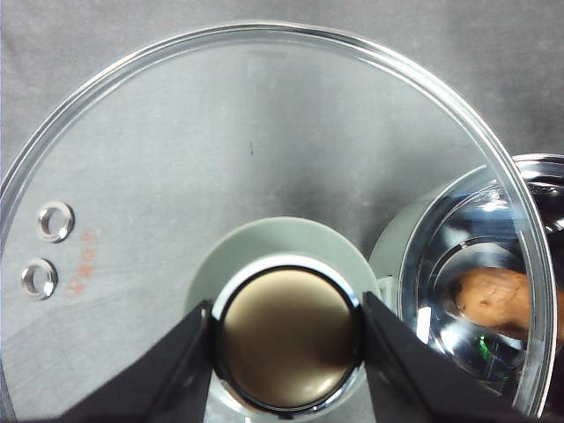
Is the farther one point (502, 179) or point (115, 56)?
point (115, 56)

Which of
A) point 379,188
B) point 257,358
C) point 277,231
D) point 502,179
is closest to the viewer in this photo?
point 257,358

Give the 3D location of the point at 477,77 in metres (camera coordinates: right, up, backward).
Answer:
(0.224, 0.162, -0.491)

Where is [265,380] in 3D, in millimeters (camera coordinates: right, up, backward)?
(-7, -43, -102)

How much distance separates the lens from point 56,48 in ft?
1.648

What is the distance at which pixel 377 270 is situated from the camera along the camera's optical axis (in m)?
0.351

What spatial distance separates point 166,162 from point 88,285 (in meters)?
0.159

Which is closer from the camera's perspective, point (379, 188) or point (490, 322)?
point (490, 322)

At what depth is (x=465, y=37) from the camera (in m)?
0.505

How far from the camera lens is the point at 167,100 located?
0.487 metres

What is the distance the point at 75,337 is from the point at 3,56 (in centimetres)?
36.1

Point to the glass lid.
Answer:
(256,168)

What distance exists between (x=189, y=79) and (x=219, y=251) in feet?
1.351

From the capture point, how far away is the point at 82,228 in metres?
0.452

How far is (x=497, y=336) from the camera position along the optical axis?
1.148ft

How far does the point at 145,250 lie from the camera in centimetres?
44.7

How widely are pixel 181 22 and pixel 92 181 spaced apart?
23.0 cm

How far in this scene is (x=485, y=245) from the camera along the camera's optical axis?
35.6cm
